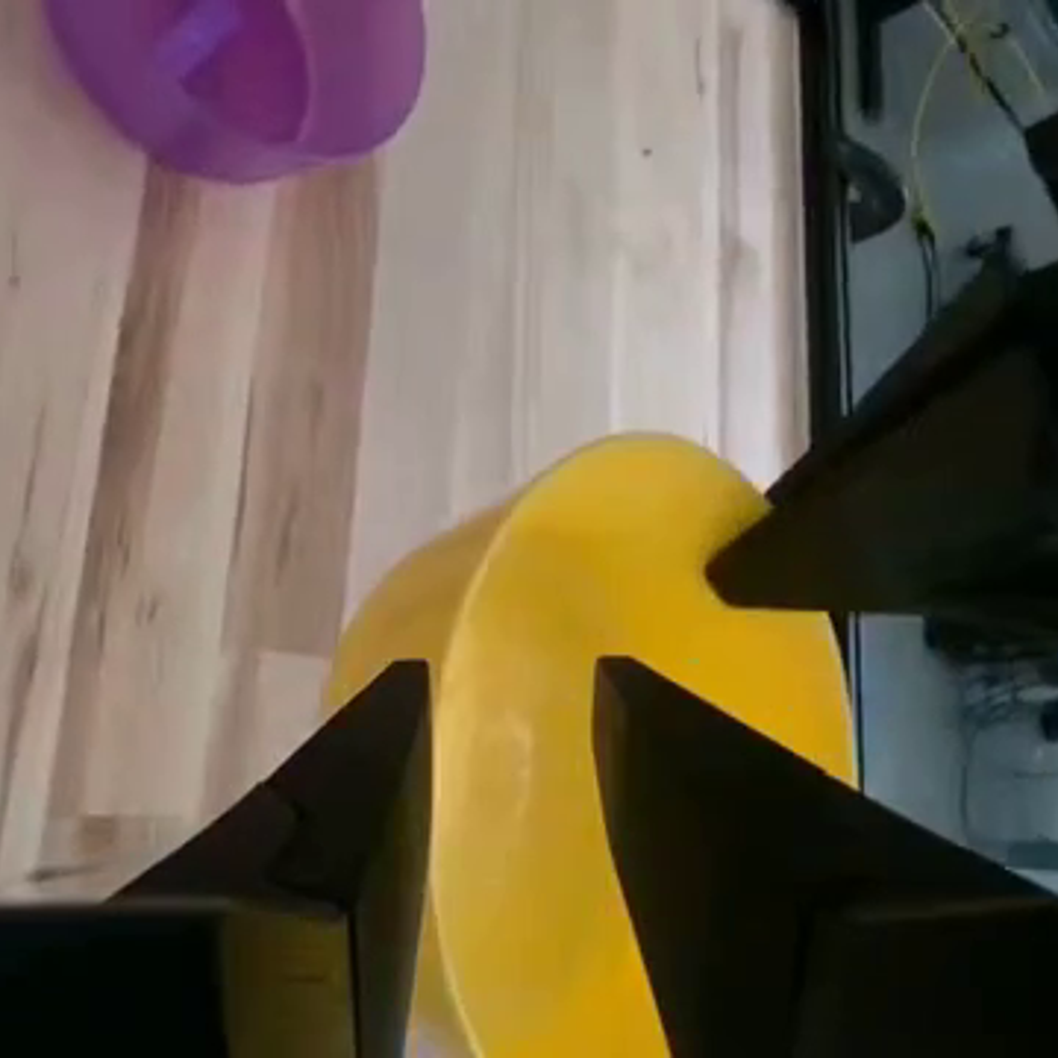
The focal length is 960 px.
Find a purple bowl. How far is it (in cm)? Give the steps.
Pixel: (257, 89)
Opposite edges: (86, 91), (418, 91)
Apparent span = 418 - 86 = 332 px
Actual span ≈ 10.1 cm
Distance = focal length × actual span / apparent span = 960 × 10.1 / 332 = 29.2 cm
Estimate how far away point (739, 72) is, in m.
0.545
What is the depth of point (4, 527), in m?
0.244
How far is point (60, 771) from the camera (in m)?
0.247
